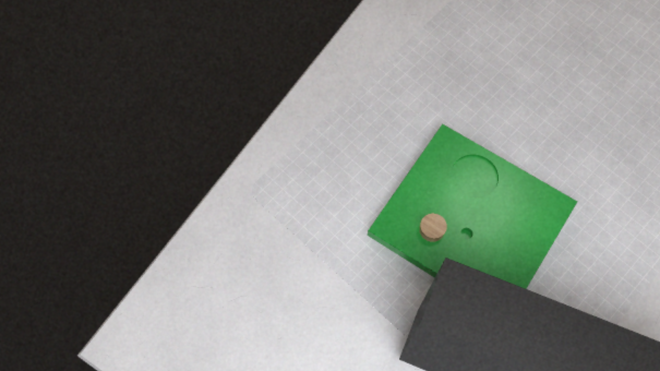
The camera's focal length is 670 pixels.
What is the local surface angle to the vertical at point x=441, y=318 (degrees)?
90°.

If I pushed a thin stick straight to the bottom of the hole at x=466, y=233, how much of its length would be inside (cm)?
0.6cm.

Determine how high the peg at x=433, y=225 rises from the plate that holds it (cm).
0.8cm.

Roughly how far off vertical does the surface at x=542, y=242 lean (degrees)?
90°.

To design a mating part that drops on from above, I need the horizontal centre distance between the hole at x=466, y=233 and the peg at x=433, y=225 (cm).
2.7cm.

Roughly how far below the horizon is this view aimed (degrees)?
66°.

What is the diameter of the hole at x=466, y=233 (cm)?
1.0cm.

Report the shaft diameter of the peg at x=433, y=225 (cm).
2.0cm.

